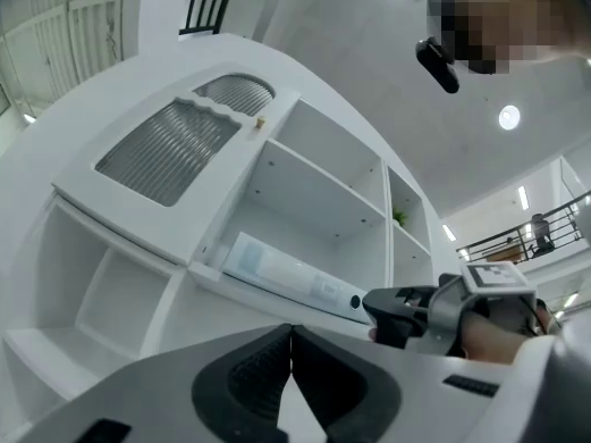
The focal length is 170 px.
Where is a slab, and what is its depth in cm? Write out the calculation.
Location: (287, 272)
Opposite edges: (291, 300), (307, 264)
Apparent size = sqrt((307 - 291)^2 + (300 - 264)^2) = 39 px
True size ≈ 6.1 cm
Depth = focal length * true size / apparent size = 170 * 6.1 / 39 = 26.6 cm
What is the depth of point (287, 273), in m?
0.248
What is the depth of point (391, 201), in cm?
71.8
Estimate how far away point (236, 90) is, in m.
0.366
